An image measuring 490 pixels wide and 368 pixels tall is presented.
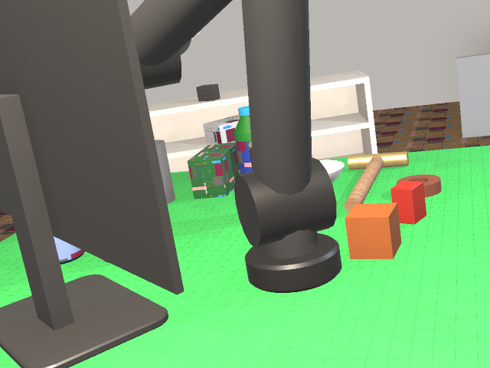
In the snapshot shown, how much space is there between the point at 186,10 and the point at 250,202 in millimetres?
228

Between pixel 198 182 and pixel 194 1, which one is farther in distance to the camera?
pixel 198 182

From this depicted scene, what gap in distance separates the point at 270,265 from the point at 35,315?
29.7 centimetres

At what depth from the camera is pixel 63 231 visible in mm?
751

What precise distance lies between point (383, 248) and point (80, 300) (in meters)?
0.389

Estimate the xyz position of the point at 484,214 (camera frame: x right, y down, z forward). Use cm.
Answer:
(33.6, 4.2, 96.3)

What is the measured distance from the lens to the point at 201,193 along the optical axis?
128.2 centimetres

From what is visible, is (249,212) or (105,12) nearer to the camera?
(105,12)

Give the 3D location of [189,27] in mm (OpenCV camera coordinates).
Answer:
(-62, -175, 770)

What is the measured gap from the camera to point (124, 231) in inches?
24.10

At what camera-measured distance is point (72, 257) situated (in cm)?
104.8

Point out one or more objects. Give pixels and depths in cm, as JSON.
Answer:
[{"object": "block", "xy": [373, 231], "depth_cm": 86.0}, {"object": "hammer", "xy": [370, 172], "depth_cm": 117.9}]

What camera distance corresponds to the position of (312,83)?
2.115m

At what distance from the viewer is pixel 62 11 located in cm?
58.8

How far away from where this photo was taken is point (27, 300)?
895mm

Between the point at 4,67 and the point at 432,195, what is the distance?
662mm

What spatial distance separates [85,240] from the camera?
2.299 ft

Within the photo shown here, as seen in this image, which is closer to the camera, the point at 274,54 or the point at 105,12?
the point at 105,12
